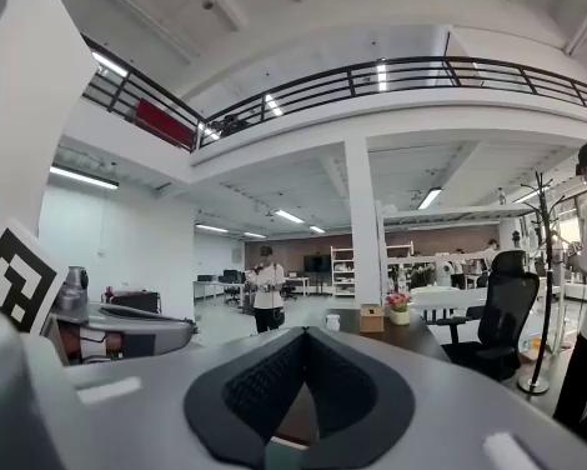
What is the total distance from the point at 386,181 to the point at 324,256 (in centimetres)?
274.3

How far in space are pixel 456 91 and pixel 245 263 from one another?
5.982 m

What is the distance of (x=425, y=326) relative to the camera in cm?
82.1

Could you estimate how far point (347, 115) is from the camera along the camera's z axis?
63.21 inches

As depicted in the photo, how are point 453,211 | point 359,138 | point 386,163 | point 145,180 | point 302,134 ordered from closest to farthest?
point 453,211, point 359,138, point 302,134, point 386,163, point 145,180

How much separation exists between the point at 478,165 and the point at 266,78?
5114 mm

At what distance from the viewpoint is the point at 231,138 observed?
2.121 m

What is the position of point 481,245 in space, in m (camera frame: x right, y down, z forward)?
(5.154, 0.254, 3.739)

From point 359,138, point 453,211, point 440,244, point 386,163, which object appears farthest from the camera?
point 440,244

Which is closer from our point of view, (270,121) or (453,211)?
(453,211)

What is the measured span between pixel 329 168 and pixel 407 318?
2.029 m

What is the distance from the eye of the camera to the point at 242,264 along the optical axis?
19.032ft

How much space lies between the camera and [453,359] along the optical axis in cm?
88.0

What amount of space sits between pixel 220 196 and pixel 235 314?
2.861 metres

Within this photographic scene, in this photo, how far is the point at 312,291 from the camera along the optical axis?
17.022ft

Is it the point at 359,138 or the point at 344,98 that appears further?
the point at 344,98

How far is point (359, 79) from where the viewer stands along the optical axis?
190.0 cm

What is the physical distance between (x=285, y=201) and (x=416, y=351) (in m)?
3.803

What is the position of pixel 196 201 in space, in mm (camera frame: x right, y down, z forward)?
(-2132, -731, 3912)

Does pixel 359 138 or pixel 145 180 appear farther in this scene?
pixel 145 180

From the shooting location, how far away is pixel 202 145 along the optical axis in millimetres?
2811

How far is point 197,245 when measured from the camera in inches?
199.02

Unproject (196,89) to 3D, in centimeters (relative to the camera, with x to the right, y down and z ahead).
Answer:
(-205.8, -301.7, 316.5)
